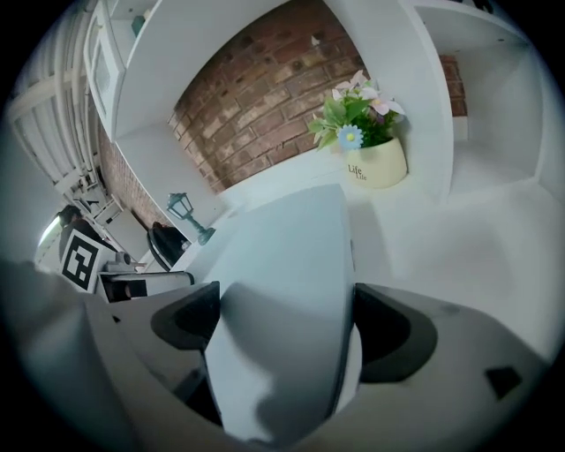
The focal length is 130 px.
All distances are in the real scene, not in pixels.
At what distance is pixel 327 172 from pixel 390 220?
0.249m

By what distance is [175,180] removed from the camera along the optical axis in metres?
0.449

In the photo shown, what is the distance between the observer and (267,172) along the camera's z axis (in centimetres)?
45.2

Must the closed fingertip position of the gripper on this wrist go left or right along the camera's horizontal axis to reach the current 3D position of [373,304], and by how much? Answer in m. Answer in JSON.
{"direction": "right", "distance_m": 0.057}

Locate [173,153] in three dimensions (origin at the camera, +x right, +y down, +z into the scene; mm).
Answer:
(-471, -296, 439)

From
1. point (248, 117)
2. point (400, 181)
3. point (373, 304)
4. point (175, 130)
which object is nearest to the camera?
point (373, 304)

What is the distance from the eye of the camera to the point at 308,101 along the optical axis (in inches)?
12.74

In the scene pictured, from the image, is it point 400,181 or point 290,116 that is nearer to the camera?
point 400,181

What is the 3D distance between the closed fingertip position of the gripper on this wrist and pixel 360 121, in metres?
0.268

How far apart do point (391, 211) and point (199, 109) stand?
28.86 inches

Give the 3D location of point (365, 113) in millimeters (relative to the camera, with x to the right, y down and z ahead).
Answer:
(140, -184, 166)

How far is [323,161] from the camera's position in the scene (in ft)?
1.174

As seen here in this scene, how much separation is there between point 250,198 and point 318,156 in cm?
31.3

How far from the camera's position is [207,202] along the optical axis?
56.9 cm

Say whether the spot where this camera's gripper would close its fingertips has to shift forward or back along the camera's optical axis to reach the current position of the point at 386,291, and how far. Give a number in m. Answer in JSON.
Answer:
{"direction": "back", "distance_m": 0.047}

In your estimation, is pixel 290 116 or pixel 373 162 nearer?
pixel 373 162

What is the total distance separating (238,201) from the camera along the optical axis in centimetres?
57.9

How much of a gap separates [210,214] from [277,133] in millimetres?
454

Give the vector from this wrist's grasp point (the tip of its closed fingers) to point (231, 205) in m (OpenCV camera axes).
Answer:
(-0.240, -0.133, 0.509)

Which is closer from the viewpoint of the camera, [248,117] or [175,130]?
[248,117]

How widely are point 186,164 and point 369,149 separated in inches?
26.27

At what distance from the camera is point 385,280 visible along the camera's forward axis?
12.0 centimetres

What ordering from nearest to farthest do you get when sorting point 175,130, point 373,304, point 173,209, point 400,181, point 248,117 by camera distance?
point 373,304 < point 400,181 < point 173,209 < point 248,117 < point 175,130

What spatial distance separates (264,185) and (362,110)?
395 millimetres

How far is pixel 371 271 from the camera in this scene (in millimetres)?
136

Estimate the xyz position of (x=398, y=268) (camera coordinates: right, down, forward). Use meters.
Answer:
(0.130, 0.053, 0.118)

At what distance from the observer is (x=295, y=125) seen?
0.387 metres
